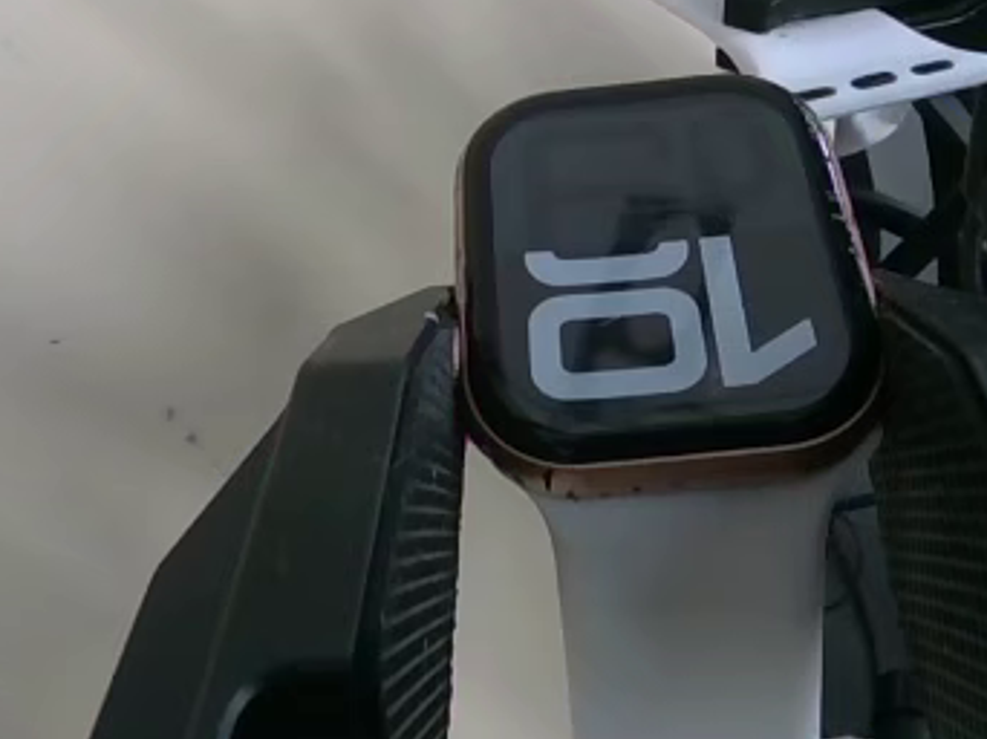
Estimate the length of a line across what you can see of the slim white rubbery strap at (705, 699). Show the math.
Actual size: about 2.1 cm
Endpoints: (573, 713), (817, 688)
Size in pixels = sqrt((817 - 573)^2 + (713 - 688)^2) = 245 px
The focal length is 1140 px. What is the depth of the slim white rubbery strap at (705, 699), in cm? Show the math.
Depth = focal length * actual size / size in pixels = 1140 * 2.1 / 245 = 9.8 cm
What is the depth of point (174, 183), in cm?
17.5
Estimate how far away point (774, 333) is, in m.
0.09
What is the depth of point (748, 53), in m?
0.12
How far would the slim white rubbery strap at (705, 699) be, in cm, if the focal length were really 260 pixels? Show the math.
Depth = focal length * actual size / size in pixels = 260 * 2.1 / 245 = 2.2 cm
